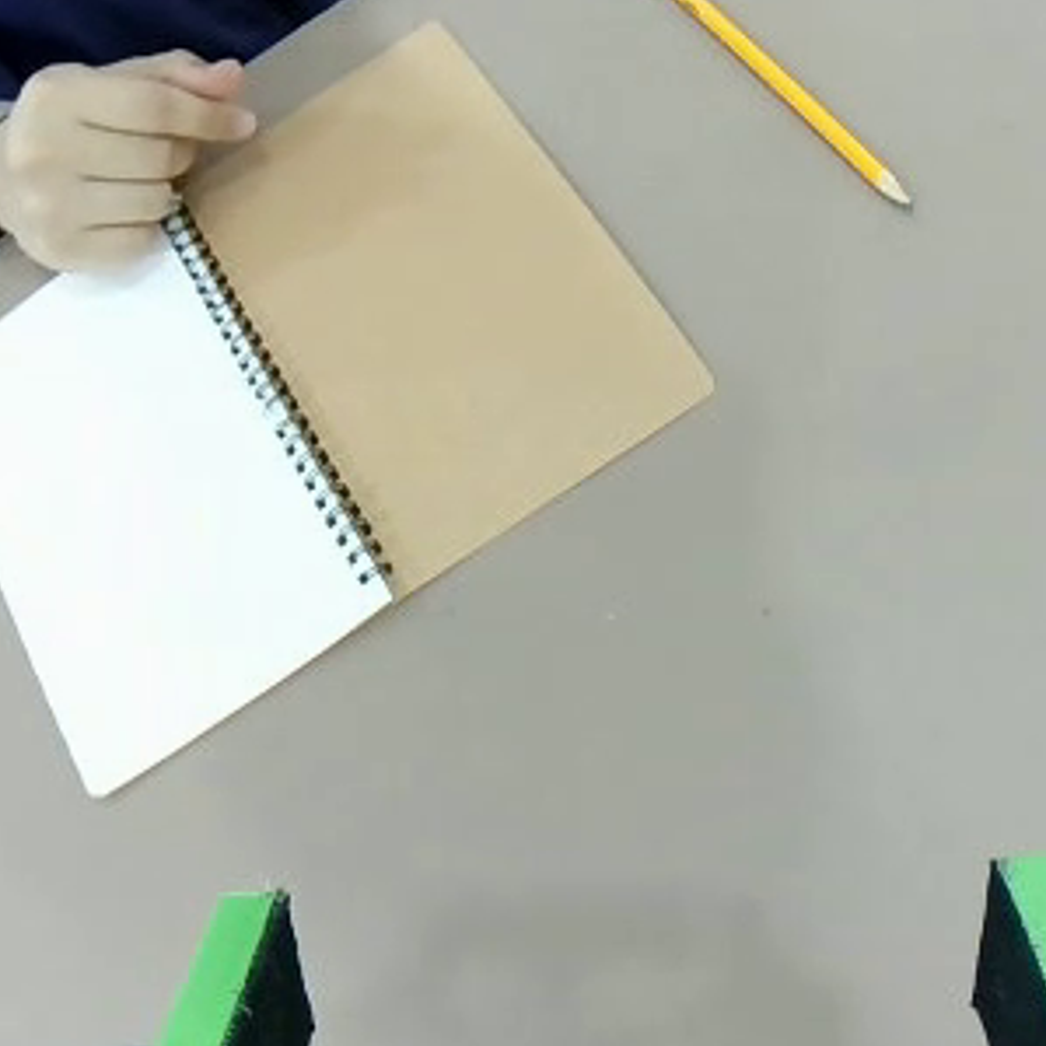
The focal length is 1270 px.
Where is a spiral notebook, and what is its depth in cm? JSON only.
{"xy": [460, 309], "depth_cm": 47.0}
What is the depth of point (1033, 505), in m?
0.407
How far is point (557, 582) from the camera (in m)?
0.436
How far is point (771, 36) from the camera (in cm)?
47.4
